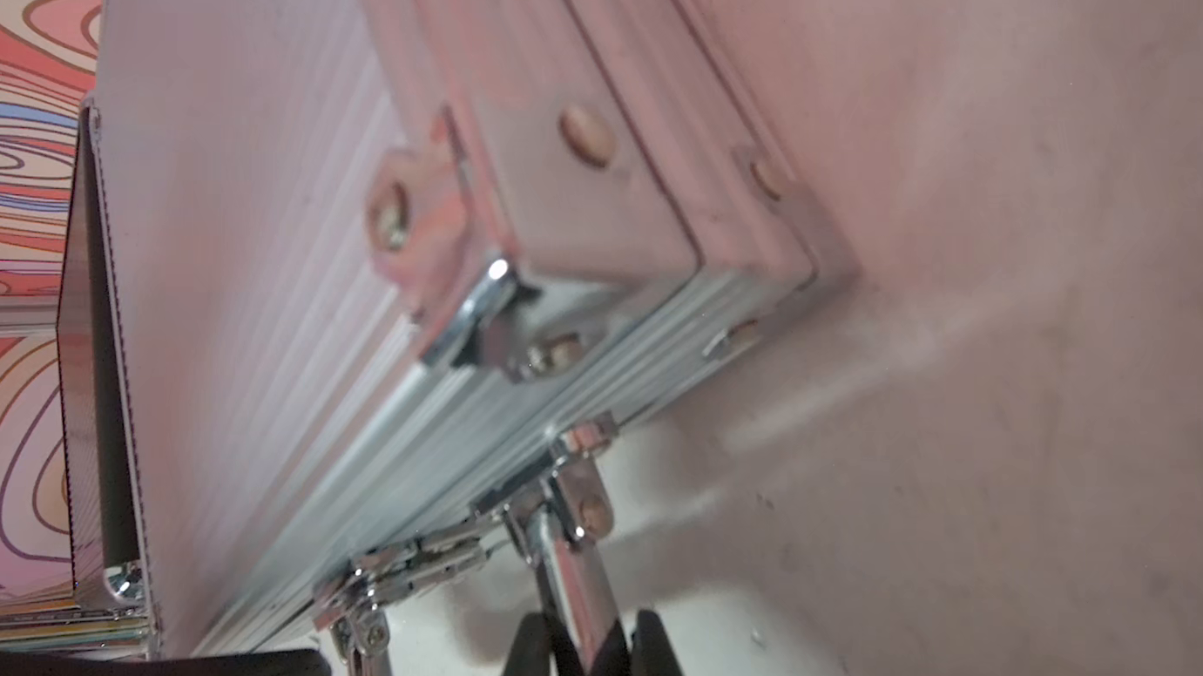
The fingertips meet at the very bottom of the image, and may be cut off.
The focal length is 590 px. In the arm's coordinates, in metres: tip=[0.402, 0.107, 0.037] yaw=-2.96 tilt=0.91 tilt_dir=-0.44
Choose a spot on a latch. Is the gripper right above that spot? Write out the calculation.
Latch: pixel (409, 577)
Going straight down, the gripper lands at: (685, 595)
Gap right in the image: about -0.047 m
Gap up in the image: about -0.002 m
Image right, in the arm's axes = (cos(yaw), sin(yaw)) = (cos(-2.96), sin(-2.96)) = (-0.984, -0.181)
Image up, in the arm's axes = (-sin(yaw), cos(yaw)) = (0.181, -0.984)
Move = gap right * image right + gap up * image up = -0.047 * (-0.984, -0.181) + (-0.002) * (0.181, -0.984) = (0.046, 0.010) m
Goal = tip + move = (0.402, 0.107) + (0.046, 0.010) = (0.448, 0.117) m
Distance to move = sqrt(0.046^2 + 0.010^2) = 0.047 m
Lined up (within 0.02 m)? 0.047 >= 0.02, so no
